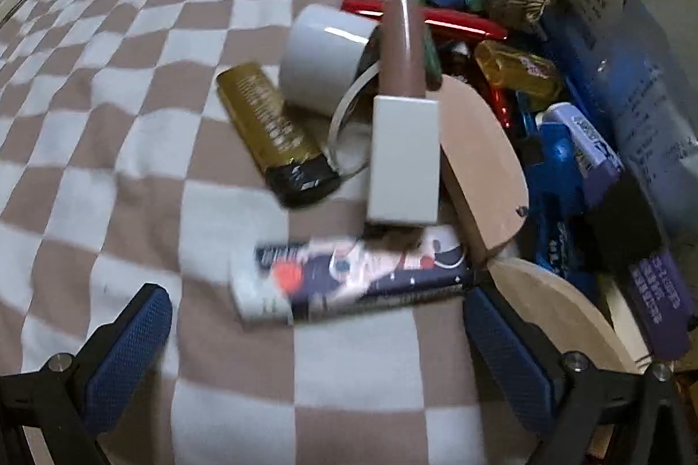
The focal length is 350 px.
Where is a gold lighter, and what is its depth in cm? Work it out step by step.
Position in the image: (270, 129)
Edge pixels: (249, 151), (292, 121)
Span in the image = sqrt((292 - 249)^2 + (151 - 121)^2) = 52 px
Physical span: about 2.1 cm
Depth = focal length * physical span / span in the image = 350 * 2.1 / 52 = 14.1 cm
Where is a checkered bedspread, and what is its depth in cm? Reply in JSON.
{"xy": [88, 149], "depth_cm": 15.0}
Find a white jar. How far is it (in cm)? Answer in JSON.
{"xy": [324, 57], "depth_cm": 12.2}
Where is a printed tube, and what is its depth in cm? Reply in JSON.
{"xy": [352, 272], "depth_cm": 10.7}
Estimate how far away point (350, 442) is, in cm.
8.5
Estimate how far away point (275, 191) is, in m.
0.130
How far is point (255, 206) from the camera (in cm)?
12.8
